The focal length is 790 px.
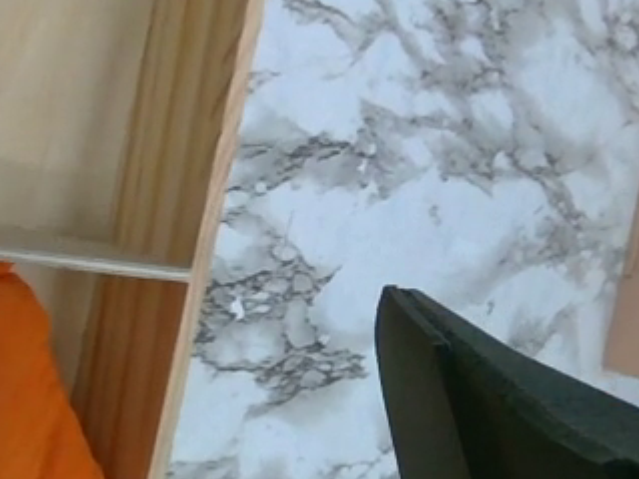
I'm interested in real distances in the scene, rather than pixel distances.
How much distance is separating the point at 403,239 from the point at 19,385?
22.3cm

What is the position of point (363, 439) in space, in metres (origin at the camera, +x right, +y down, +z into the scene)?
(0.019, 0.093, 0.376)

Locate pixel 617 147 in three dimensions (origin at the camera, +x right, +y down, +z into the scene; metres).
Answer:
(0.187, -0.059, 0.526)

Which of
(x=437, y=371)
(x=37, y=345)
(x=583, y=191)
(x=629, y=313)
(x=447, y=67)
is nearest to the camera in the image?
(x=437, y=371)

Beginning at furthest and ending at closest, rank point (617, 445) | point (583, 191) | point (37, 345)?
point (583, 191) > point (37, 345) > point (617, 445)

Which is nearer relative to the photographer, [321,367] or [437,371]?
[437,371]

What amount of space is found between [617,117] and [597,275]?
0.332 ft

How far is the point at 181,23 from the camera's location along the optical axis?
0.234m

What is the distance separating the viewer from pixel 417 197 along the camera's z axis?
0.376 meters

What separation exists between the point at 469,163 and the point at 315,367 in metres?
0.135

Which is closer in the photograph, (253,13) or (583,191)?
(253,13)

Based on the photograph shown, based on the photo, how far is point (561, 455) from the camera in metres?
0.079

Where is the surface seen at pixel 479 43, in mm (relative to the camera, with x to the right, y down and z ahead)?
(77, -96, 393)

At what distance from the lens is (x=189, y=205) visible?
0.221 metres

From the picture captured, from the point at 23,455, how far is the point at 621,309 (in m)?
0.463

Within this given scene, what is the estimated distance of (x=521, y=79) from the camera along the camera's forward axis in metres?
0.427

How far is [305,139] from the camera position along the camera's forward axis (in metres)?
0.313

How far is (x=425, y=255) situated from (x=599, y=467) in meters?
0.318

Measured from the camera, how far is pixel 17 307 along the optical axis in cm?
17.9

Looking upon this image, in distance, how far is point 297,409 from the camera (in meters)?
0.337

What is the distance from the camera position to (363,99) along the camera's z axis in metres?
0.336

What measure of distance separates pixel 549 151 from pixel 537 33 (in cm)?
6.8
